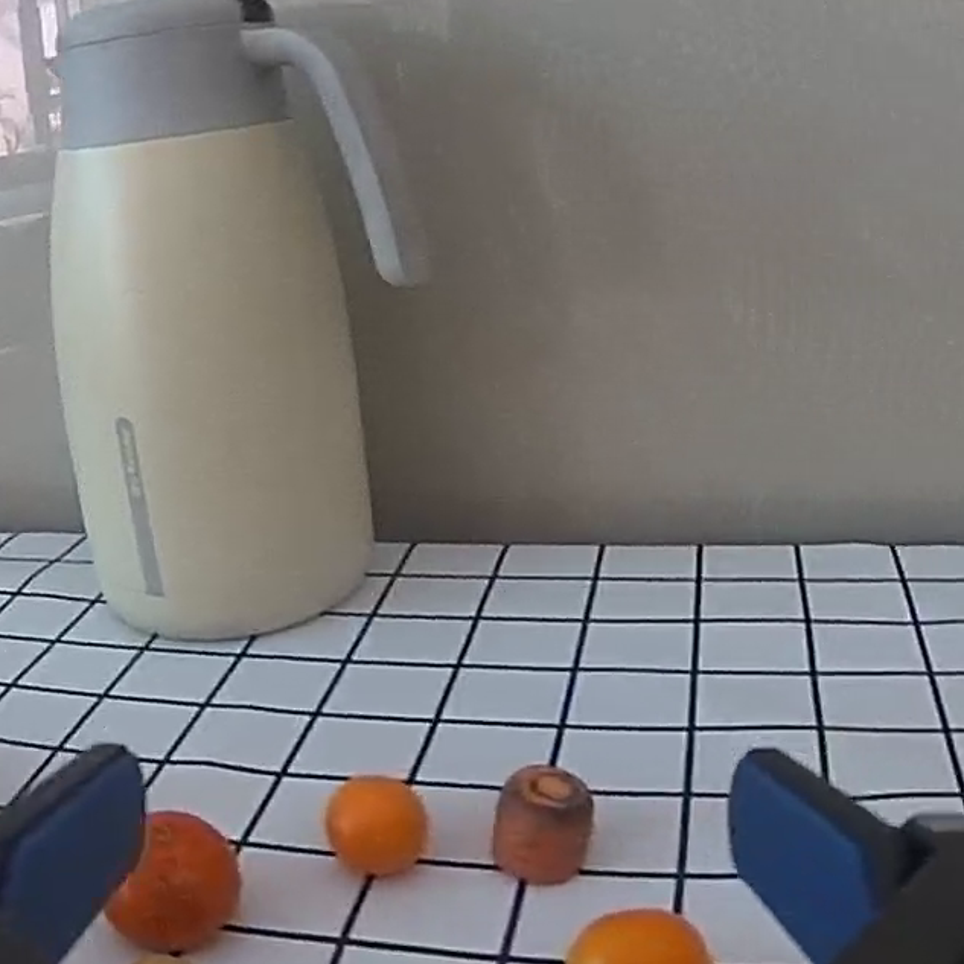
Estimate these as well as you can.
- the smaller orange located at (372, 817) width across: 0.031 m
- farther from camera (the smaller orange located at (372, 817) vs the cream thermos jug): the cream thermos jug
